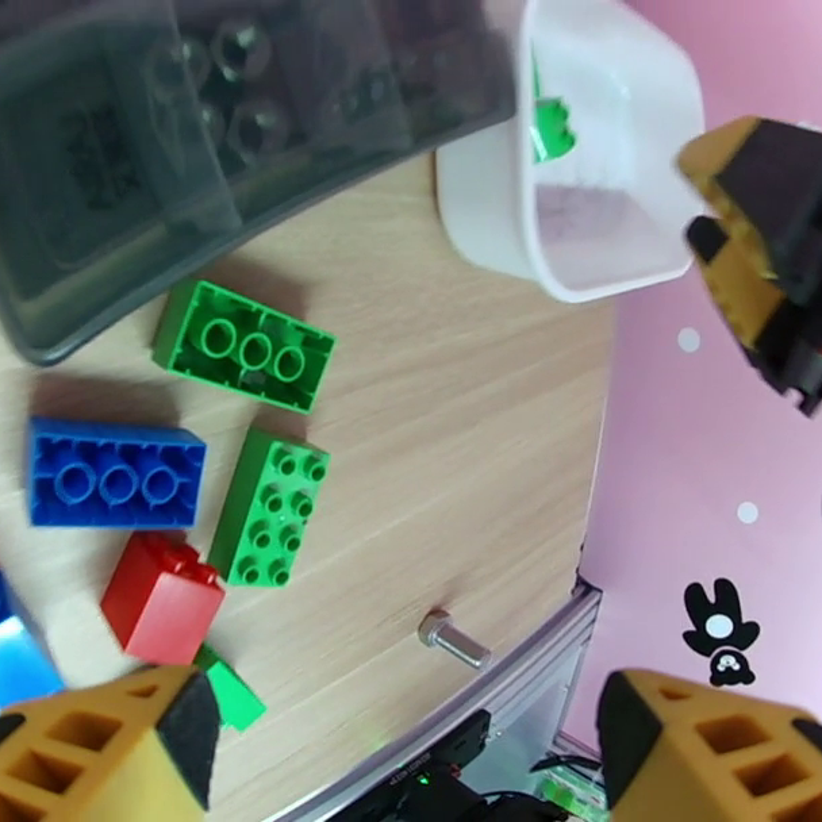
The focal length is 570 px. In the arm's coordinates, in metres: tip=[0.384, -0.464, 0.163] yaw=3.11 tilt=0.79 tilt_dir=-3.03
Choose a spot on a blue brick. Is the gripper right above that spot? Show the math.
Blue brick: pixel (116, 471)
Spot straight below the gripper: (137, 470)
Offset right in the picture ≈ -0.005 m
Offset up in the picture ≈ 0.000 m
Picture right, in the arm's axes = (cos(yaw), sin(yaw)) = (cos(3.11), sin(3.11)) = (-1.000, 0.032)
Picture up, in the arm's axes = (-sin(yaw), cos(yaw)) = (-0.032, -1.000)
Move = offset right · picture right + offset up · picture up = -0.005 · (-1.000, 0.032) + 0.000 · (-0.032, -1.000) = (0.005, 0.000) m
Goal = tip + move = (0.384, -0.464) + (0.005, 0.000) = (0.389, -0.464) m
Length of the move = √(0.005² + 0.000²) = 0.005 m
Lined up (within 0.02 m)? 0.005 < 0.02, so yes
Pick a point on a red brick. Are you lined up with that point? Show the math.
Red brick: pixel (164, 594)
Spot straight below the gripper: (137, 470)
Offset right in the picture ≈ -0.003 m
Offset up in the picture ≈ -0.045 m
Picture right, in the arm's axes = (cos(yaw), sin(yaw)) = (cos(3.11), sin(3.11)) = (-1.000, 0.032)
Picture up, in the arm's axes = (-sin(yaw), cos(yaw)) = (-0.032, -1.000)
Move = offset right · picture right + offset up · picture up = -0.003 · (-1.000, 0.032) + (-0.045) · (-0.032, -1.000) = (0.004, 0.045) m
Goal = tip + move = (0.384, -0.464) + (0.004, 0.045) = (0.388, -0.419) m
Length of the move = √(0.004² + 0.045²) = 0.045 m
Lined up (within 0.02 m)? 0.045 ≥ 0.02, so no
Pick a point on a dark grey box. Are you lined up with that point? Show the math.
Dark grey box: pixel (61, 162)
Spot straight below the gripper: (137, 470)
Offset right in the picture ≈ -0.022 m
Offset up in the picture ≈ 0.096 m
Picture right, in the arm's axes = (cos(yaw), sin(yaw)) = (cos(3.11), sin(3.11)) = (-1.000, 0.032)
Picture up, in the arm's axes = (-sin(yaw), cos(yaw)) = (-0.032, -1.000)
Move = offset right · picture right + offset up · picture up = -0.022 · (-1.000, 0.032) + 0.096 · (-0.032, -1.000) = (0.019, -0.097) m
Goal = tip + move = (0.384, -0.464) + (0.019, -0.097) = (0.403, -0.561) m
Length of the move = √(0.019² + (-0.097)²) = 0.099 m
Lined up (within 0.02 m)? 0.099 ≥ 0.02, so no
